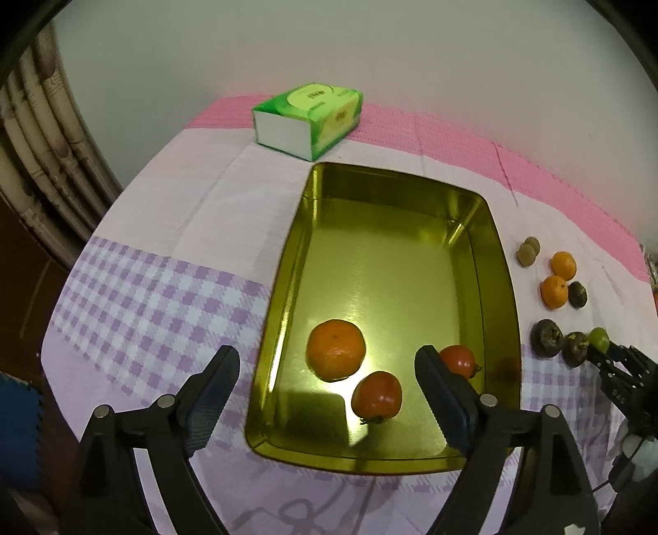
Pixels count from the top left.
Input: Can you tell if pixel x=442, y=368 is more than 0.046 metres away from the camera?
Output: Yes.
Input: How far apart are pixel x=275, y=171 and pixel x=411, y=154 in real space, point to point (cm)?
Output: 18.9 centimetres.
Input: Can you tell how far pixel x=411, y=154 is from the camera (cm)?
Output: 30.9 centimetres.
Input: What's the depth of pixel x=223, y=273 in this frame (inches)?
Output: 8.2 inches.
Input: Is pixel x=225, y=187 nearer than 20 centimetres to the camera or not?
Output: No.
